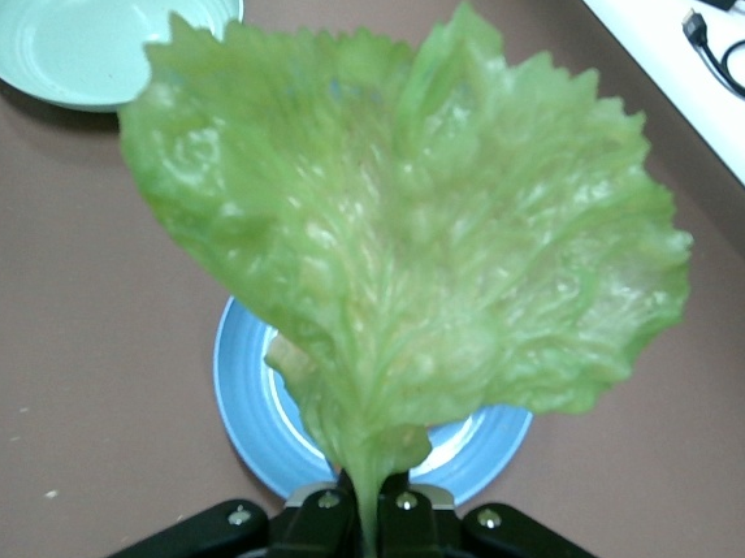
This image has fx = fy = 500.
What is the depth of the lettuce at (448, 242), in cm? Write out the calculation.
Physical span ≈ 12.6 cm
Edge pixels: (312, 33), (558, 410)
Apparent span = √((558 − 312)² + (410 − 33)²) = 450 px
Depth = focal length × physical span / apparent span = 500 × 12.6 / 450 = 14.0 cm
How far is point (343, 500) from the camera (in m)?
0.120
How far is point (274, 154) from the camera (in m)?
0.125
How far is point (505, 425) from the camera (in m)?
0.308
